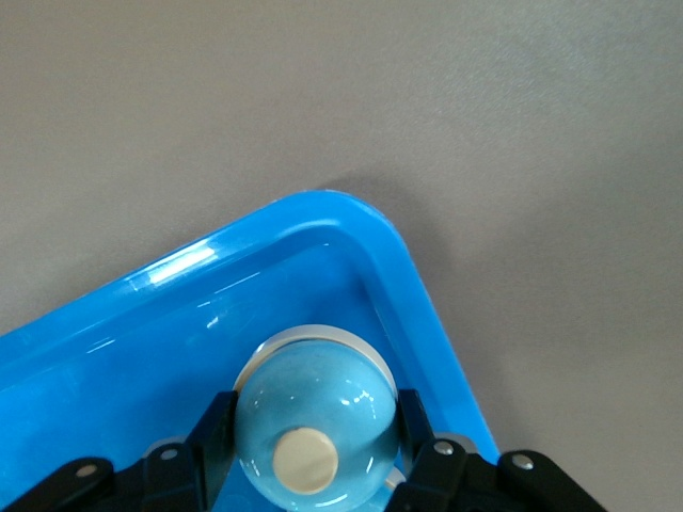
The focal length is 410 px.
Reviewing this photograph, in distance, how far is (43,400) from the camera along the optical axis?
0.214 m

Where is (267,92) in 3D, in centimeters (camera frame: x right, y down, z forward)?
(-3.4, -7.4, 18.3)

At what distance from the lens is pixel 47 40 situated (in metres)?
0.188

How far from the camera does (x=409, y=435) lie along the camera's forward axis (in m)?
0.125

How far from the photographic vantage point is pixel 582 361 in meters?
0.191

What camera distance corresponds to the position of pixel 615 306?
18.5 centimetres

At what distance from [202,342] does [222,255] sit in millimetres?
61

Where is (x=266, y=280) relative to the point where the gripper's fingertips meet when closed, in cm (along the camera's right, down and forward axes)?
(-2.5, -4.9, 2.9)

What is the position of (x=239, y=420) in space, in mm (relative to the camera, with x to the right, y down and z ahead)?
(-33, 52, 132)

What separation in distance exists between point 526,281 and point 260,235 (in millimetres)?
120

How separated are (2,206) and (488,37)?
0.242 meters

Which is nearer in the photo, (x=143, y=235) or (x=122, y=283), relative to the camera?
(x=122, y=283)

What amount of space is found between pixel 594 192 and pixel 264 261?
14.8 cm

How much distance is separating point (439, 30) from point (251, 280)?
137 mm

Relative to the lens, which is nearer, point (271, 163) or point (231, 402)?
point (231, 402)

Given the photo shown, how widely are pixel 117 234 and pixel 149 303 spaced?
0.157ft

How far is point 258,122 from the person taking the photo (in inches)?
7.32

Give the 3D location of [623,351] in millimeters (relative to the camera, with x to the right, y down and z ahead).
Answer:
(129, 43, 188)

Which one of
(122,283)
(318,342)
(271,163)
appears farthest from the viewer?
(271,163)

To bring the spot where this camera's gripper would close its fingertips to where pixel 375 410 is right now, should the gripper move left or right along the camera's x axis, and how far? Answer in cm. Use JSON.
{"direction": "right", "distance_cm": 2.0}

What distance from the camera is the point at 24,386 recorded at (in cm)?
21.3

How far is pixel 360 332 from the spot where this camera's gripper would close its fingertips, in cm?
4.3

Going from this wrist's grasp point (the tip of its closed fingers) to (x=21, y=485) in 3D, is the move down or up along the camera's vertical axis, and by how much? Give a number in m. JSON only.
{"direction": "down", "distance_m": 0.064}

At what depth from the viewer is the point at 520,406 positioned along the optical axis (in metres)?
0.197

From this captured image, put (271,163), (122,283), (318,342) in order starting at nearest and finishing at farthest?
(318,342)
(122,283)
(271,163)

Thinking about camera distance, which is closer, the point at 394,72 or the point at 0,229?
the point at 394,72

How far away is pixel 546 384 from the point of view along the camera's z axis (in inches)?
7.65
